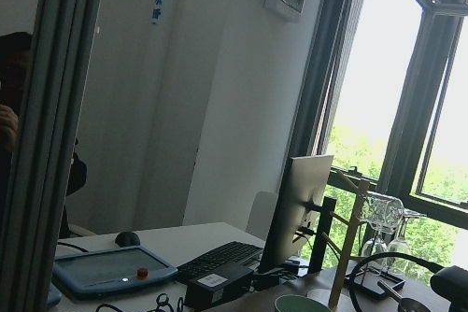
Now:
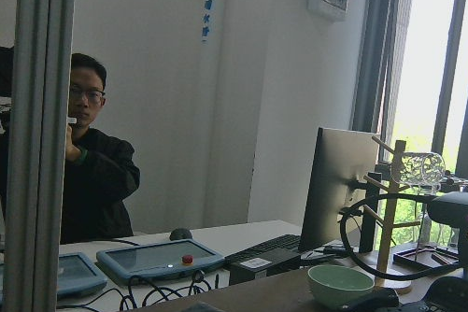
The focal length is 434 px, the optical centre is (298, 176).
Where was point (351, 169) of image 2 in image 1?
[310, 192]
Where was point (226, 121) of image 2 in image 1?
[170, 111]
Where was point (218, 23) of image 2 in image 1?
[170, 7]
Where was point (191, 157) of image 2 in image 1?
[129, 143]
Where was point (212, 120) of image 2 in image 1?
[155, 108]
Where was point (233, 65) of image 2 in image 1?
[182, 54]
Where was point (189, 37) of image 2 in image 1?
[137, 17]
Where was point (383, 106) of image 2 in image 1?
[325, 109]
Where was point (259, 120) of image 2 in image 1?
[206, 115]
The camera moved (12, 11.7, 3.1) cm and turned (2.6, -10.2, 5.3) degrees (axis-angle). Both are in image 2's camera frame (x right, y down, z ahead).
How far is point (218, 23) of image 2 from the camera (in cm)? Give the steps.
Match in image 1: (170, 7)
Lens distortion: small
Corrected for the turn = (170, 7) rotated by (-2.6, 10.2, -5.3) degrees = (239, 44)
Parallax in x = 239 - 218 = 21 px
Pixels from centre = 239 - 298 = -59 px
Depth = (focal length * move right - pixels from centre * move ahead) / parallax = (434 * 12 - (-59) * 3.1) / 21 = (5208 - (-182.9)) / 21 = 5390.9 / 21 = 256.7 cm
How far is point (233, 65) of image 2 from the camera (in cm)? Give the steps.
Match in image 1: (182, 54)
Lens distortion: small
Corrected for the turn = (182, 54) rotated by (-2.6, 10.2, -5.3) degrees = (253, 86)
Parallax in y = 86 - 65 = 21 px
Pixels from centre = 86 - 176 = -90 px
Depth = (focal length * move down - pixels from centre * move ahead) / parallax = (434 * 11.7 - (-90) * 3.1) / 21 = (5077.8 - (-279)) / 21 = 5356.8 / 21 = 255.1 cm
